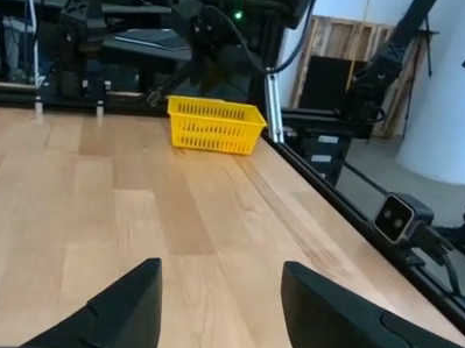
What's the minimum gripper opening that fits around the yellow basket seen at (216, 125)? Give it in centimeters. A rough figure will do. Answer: I'd say 14 cm.
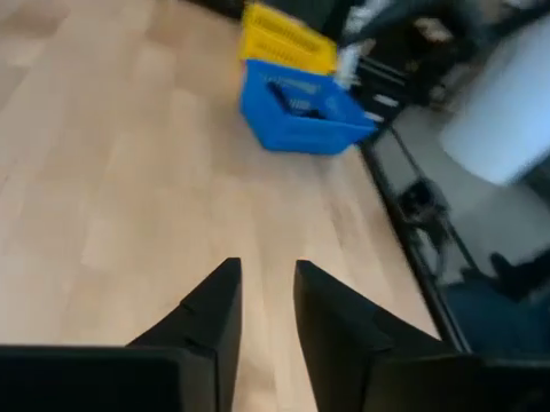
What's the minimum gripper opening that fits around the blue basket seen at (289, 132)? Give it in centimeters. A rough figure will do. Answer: I'd say 16 cm.
